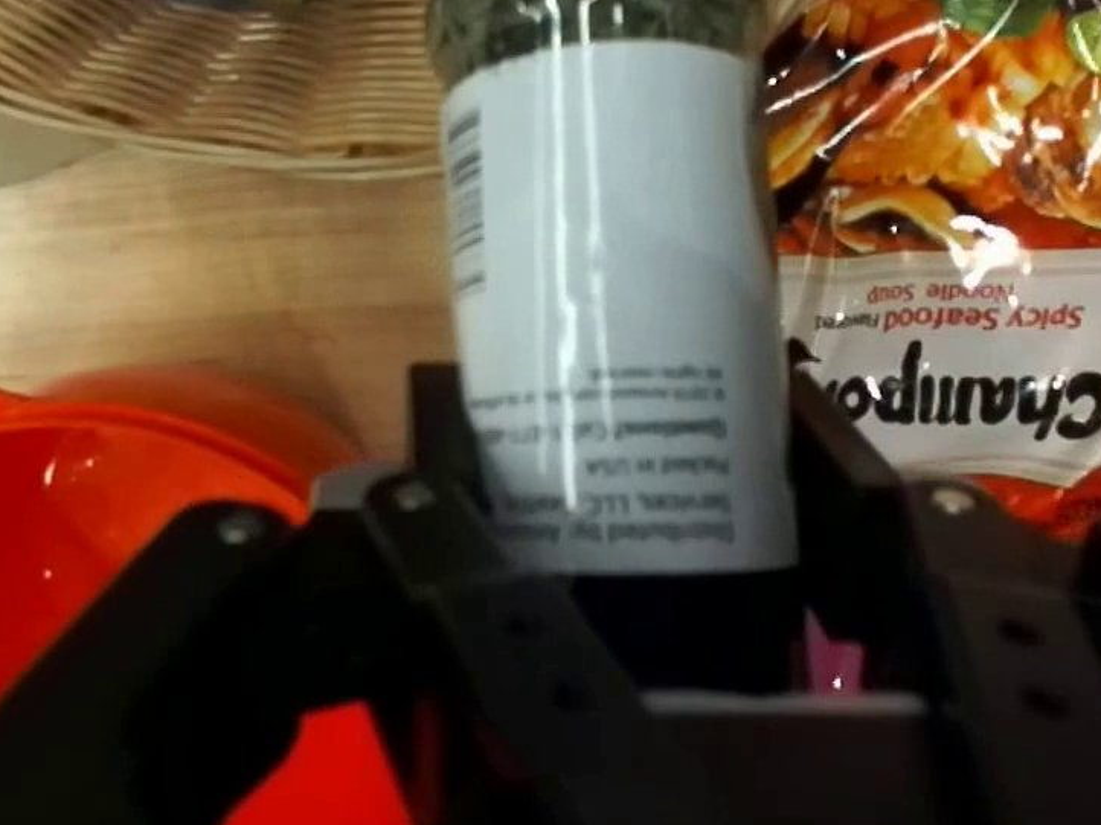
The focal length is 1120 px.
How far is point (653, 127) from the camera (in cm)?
13.3
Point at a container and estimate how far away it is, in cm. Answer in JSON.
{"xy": [610, 273], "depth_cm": 13.2}
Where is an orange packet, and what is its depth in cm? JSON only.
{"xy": [1036, 134], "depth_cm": 23.1}
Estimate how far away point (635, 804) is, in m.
0.073
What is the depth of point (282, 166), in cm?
22.5
